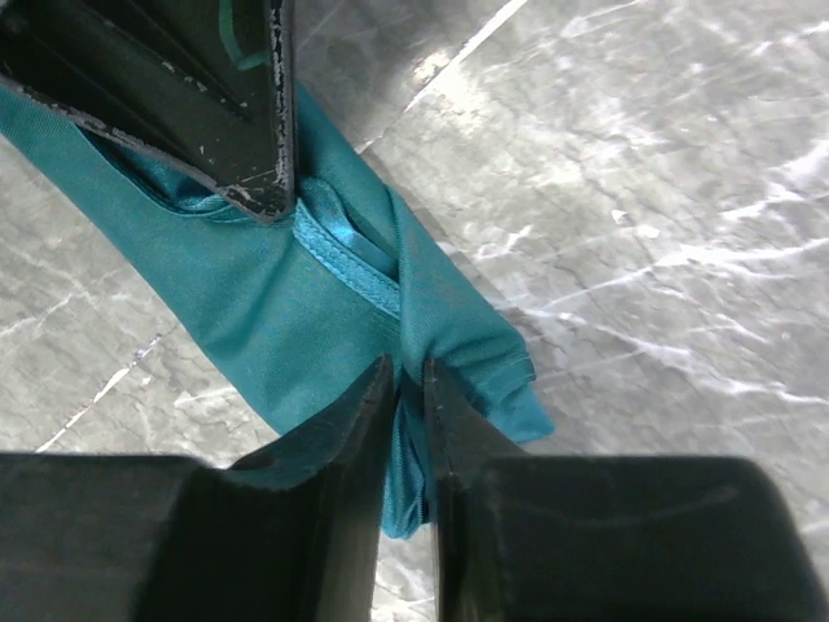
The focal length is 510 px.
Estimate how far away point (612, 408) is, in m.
0.174
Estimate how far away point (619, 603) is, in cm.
2.8
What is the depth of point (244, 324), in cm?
16.8
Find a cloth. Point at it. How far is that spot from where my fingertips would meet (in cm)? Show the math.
Where the fingertips would meet: at (405, 371), depth ≈ 14.9 cm
Cloth: at (292, 303), depth ≈ 16.2 cm
Ahead = object depth − fingertip depth = 16.2 − 14.9 = 1.3 cm
Right of the fingertips ≈ -3.7 cm
Down from the fingertips ≈ -2.0 cm
Straight-line distance = √(ahead² + right² + down²) = √(1.3² + (-3.7)² + (-2.0)²) = 4.4 cm
